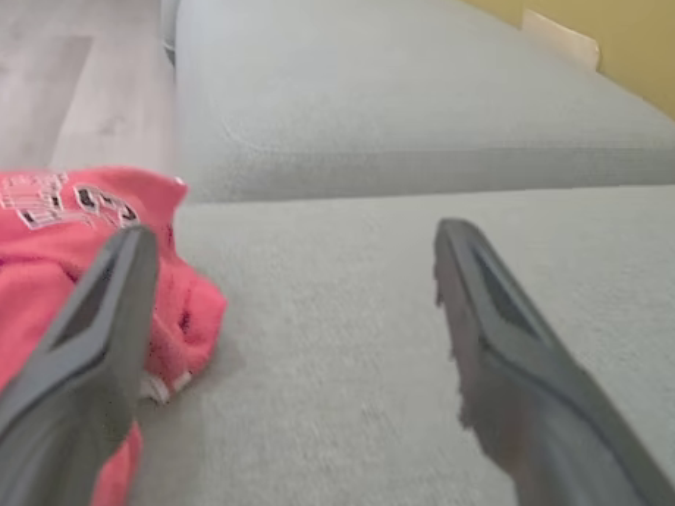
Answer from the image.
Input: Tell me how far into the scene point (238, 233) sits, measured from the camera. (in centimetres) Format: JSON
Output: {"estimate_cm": 44.9}
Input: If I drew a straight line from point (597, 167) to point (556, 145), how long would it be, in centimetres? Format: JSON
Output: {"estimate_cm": 5.0}
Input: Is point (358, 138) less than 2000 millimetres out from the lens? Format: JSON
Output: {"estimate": true}
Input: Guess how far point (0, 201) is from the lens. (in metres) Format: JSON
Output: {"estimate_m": 0.273}
